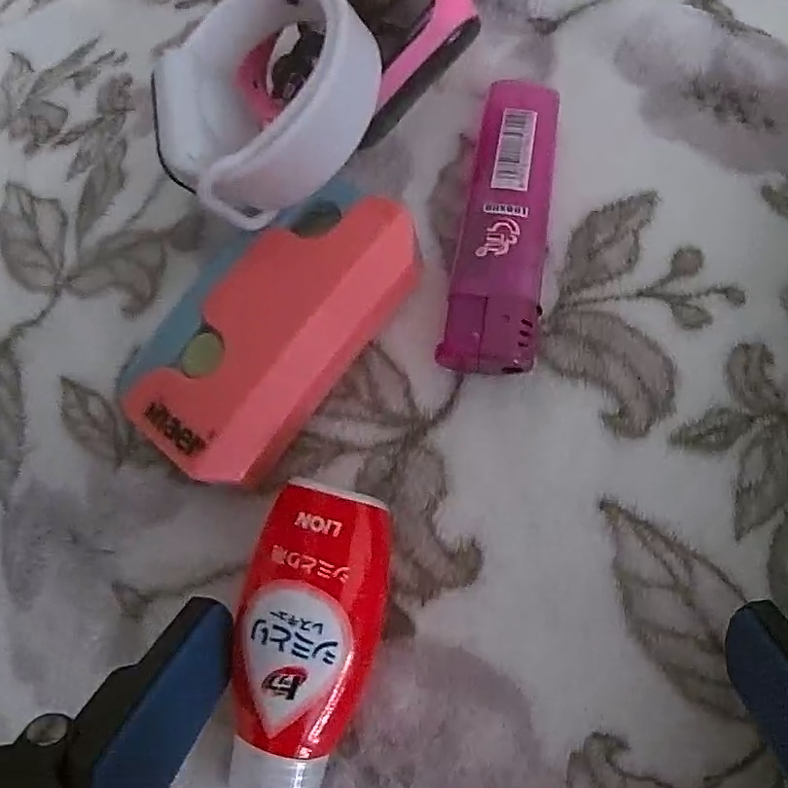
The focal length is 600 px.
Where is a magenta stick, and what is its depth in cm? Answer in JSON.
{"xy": [502, 249], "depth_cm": 12.4}
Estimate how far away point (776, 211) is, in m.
0.139
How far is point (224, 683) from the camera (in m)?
0.102
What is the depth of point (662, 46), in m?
0.145
